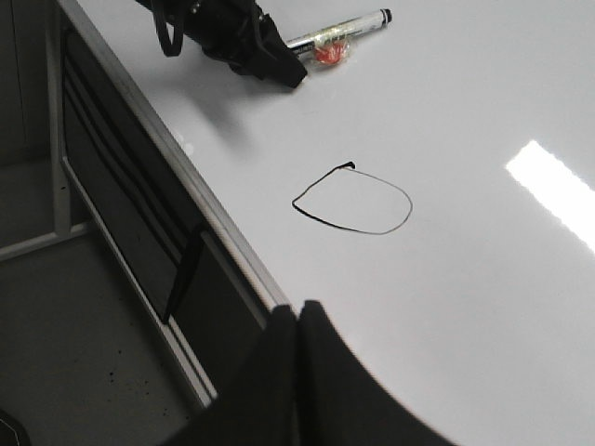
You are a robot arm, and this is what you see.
Looking at this photo, what's the depth of the floor at (73, 353)? Answer in centimetres.
112.8 centimeters.

Looking at this photo, what's the depth of the marker at (340, 32)? Answer in centimetres.
44.0 centimeters.

Looking at this photo, what's the depth of the surface at (448, 353)? Answer in centimetres.
37.0 centimeters.

